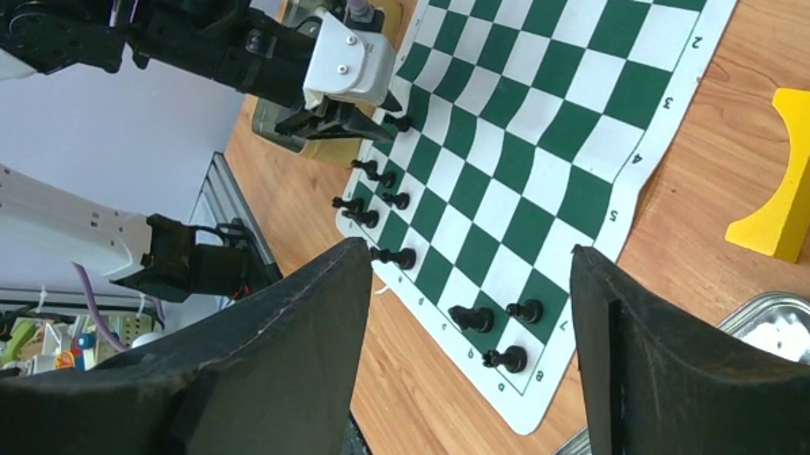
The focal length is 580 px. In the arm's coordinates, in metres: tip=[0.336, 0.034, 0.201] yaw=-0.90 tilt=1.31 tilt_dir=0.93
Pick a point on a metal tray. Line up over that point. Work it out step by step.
Metal tray: pixel (778, 322)
Spot straight below the gripper: (747, 310)
Offset right in the picture ≈ 0.011 m
Offset up in the picture ≈ -0.006 m
Picture right, in the arm's axes = (cos(yaw), sin(yaw)) = (cos(-0.90), sin(-0.90)) = (0.622, -0.783)
Picture up, in the arm's axes = (-sin(yaw), cos(yaw)) = (0.783, 0.622)
Move = offset right × picture right + offset up × picture up = 0.011 × (0.622, -0.783) + (-0.006) × (0.783, 0.622) = (0.002, -0.012) m
Target = tip + move = (0.336, 0.034) + (0.002, -0.012) = (0.338, 0.022) m
Distance to move = √(0.002² + (-0.012)²) = 0.012 m
Lined up to begin with (within 0.02 m)? 0.012 < 0.02, so yes
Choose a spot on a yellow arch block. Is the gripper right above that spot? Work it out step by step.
Yellow arch block: pixel (770, 233)
Spot straight below the gripper: (747, 310)
Offset right in the picture ≈ 0.020 m
Offset up in the picture ≈ 0.030 m
Picture right, in the arm's axes = (cos(yaw), sin(yaw)) = (cos(-0.90), sin(-0.90)) = (0.622, -0.783)
Picture up, in the arm's axes = (-sin(yaw), cos(yaw)) = (0.783, 0.622)
Move = offset right × picture right + offset up × picture up = 0.020 × (0.622, -0.783) + 0.030 × (0.783, 0.622) = (0.036, 0.003) m
Target = tip + move = (0.336, 0.034) + (0.036, 0.003) = (0.372, 0.037) m
Distance to move = √(0.036² + 0.003²) = 0.036 m
Lined up (within 0.02 m)? 0.036 ≥ 0.02, so no
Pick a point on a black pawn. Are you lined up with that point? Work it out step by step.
Black pawn: pixel (515, 359)
Spot straight below the gripper: (747, 310)
Offset right in the picture ≈ -0.155 m
Offset up in the picture ≈ -0.016 m
Picture right, in the arm's axes = (cos(yaw), sin(yaw)) = (cos(-0.90), sin(-0.90)) = (0.622, -0.783)
Picture up, in the arm's axes = (-sin(yaw), cos(yaw)) = (0.783, 0.622)
Move = offset right × picture right + offset up × picture up = -0.155 × (0.622, -0.783) + (-0.016) × (0.783, 0.622) = (-0.109, 0.111) m
Target = tip + move = (0.336, 0.034) + (-0.109, 0.111) = (0.227, 0.145) m
Distance to move = √((-0.109)² + 0.111²) = 0.156 m
Lined up (within 0.02 m)? 0.156 ≥ 0.02, so no
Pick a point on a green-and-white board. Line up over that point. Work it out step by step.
Green-and-white board: pixel (579, 3)
Spot straight below the gripper: (747, 310)
Offset right in the picture ≈ -0.090 m
Offset up in the picture ≈ 0.221 m
Picture right, in the arm's axes = (cos(yaw), sin(yaw)) = (cos(-0.90), sin(-0.90)) = (0.622, -0.783)
Picture up, in the arm's axes = (-sin(yaw), cos(yaw)) = (0.783, 0.622)
Move = offset right × picture right + offset up × picture up = -0.090 × (0.622, -0.783) + 0.221 × (0.783, 0.622) = (0.117, 0.208) m
Target = tip + move = (0.336, 0.034) + (0.117, 0.208) = (0.453, 0.242) m
Distance to move = √(0.117² + 0.208²) = 0.239 m
Lined up to begin with (within 0.02 m)? 0.239 ≥ 0.02, so no
